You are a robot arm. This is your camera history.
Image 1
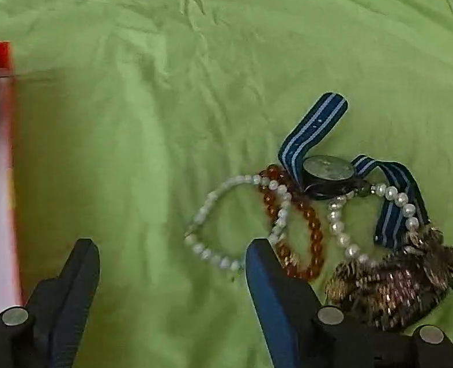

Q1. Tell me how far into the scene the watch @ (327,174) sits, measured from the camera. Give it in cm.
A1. 22 cm

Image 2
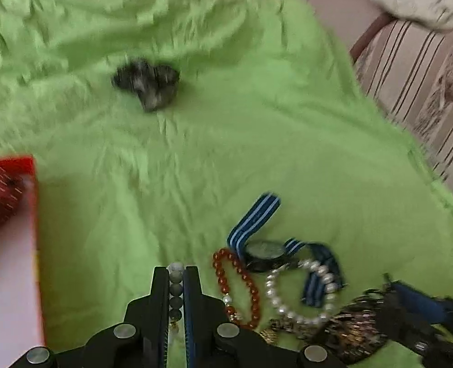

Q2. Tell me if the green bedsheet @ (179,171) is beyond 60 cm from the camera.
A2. no

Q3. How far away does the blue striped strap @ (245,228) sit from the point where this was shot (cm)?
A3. 24 cm

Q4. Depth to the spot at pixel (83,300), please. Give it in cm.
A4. 17 cm

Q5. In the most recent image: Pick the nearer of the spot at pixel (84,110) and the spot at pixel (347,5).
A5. the spot at pixel (84,110)

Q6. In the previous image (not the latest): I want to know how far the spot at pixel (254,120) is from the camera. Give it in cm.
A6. 24 cm

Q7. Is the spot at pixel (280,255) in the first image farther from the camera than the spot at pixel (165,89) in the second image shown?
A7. no

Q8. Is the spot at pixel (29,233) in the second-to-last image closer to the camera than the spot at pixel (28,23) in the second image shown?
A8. yes

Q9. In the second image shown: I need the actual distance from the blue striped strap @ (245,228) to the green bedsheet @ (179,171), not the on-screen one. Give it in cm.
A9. 10 cm

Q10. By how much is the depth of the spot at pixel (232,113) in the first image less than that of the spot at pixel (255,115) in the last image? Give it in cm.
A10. 21 cm

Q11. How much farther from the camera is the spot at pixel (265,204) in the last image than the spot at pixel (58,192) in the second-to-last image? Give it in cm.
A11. 8 cm

